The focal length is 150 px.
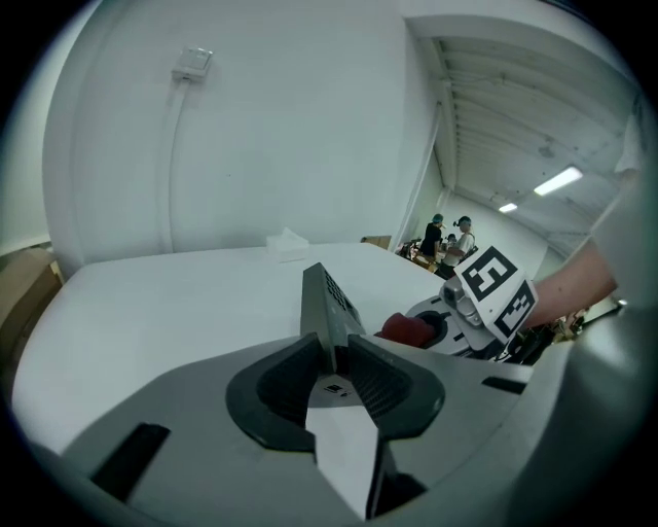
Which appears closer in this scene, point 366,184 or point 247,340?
point 247,340

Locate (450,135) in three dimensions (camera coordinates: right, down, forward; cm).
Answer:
(177.5, -188.4, 158.3)

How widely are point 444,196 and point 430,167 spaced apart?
2.30m

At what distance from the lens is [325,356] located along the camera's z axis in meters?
0.10

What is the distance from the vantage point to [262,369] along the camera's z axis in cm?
5.3

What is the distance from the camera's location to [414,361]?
0.06m

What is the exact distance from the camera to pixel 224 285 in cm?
28.3

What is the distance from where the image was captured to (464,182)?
3210 millimetres

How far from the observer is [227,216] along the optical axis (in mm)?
423

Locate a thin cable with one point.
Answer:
[170,153]

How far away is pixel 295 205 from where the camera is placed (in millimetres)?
594

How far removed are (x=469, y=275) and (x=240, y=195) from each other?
57.2 centimetres

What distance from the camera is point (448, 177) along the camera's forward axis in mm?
3088

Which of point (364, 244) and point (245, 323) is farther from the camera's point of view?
point (364, 244)

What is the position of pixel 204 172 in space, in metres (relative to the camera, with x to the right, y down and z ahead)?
(-0.350, -0.242, 0.316)

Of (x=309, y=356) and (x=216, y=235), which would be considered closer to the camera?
(x=309, y=356)

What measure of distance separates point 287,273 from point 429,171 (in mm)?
3110

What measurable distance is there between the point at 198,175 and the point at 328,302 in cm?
47.9
